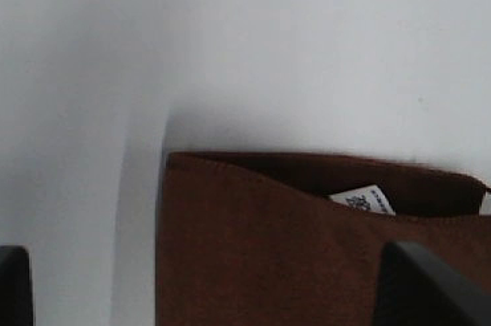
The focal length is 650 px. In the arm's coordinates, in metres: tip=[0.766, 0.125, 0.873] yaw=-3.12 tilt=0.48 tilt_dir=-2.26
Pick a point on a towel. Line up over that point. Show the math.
Towel: at (312, 292)
Spot straight below the gripper: (77, 193)
Error right in the picture ≈ 0.081 m
Error up in the picture ≈ -0.033 m
Picture right, in the arm's axes = (cos(yaw), sin(yaw)) = (cos(-3.12), sin(-3.12)) = (-1.000, -0.022)
Picture up, in the arm's axes = (-sin(yaw), cos(yaw)) = (0.022, -1.000)
Move = error right · picture right + error up · picture up = 0.081 · (-1.000, -0.022) + (-0.033) · (0.022, -1.000) = (-0.082, 0.031) m
Goal = tip + move = (0.766, 0.125) + (-0.082, 0.031) = (0.684, 0.156) m
Distance to move = √((-0.082)² + 0.031²) = 0.088 m
Lined up to begin with (within 0.02 m)? 0.088 ≥ 0.02, so no
